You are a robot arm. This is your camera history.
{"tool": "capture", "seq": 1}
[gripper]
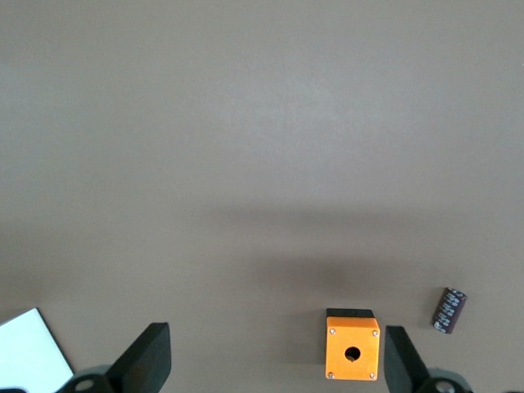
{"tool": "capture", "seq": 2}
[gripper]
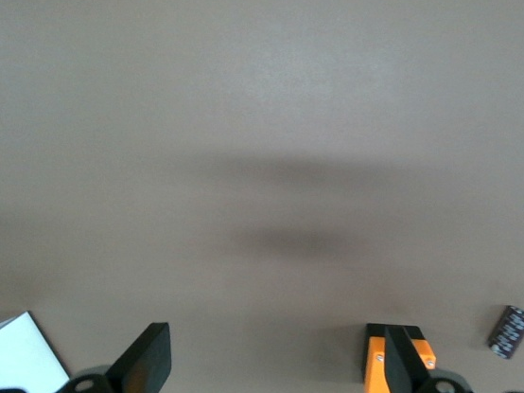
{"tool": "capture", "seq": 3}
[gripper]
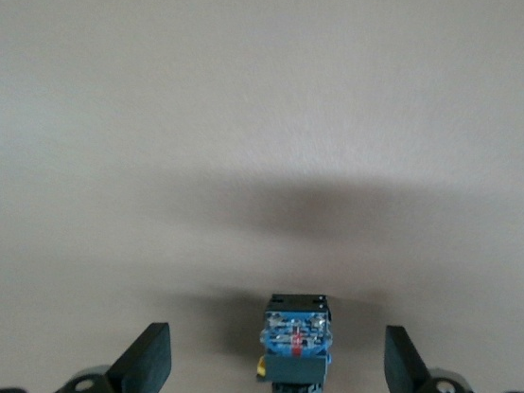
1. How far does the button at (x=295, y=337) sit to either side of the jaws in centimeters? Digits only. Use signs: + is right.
0.6
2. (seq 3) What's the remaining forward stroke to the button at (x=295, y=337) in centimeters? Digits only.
1.3
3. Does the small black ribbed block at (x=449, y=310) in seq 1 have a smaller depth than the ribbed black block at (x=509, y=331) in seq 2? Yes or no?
no
